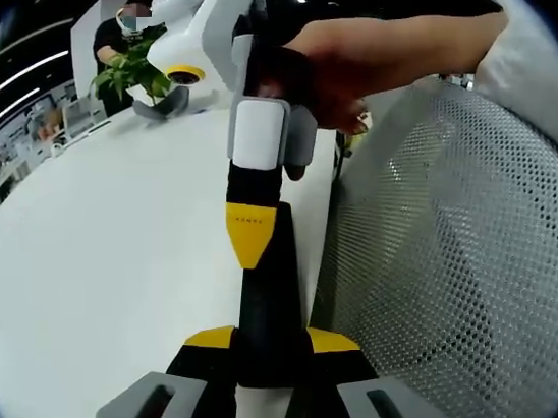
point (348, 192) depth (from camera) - 213 millimeters.
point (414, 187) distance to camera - 134 millimeters.
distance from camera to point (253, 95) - 85 millimeters.
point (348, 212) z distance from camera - 200 millimeters.
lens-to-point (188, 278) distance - 151 millimeters.
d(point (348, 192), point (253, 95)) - 156 millimeters.
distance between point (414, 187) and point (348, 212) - 76 millimeters.
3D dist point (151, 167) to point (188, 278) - 231 millimeters.
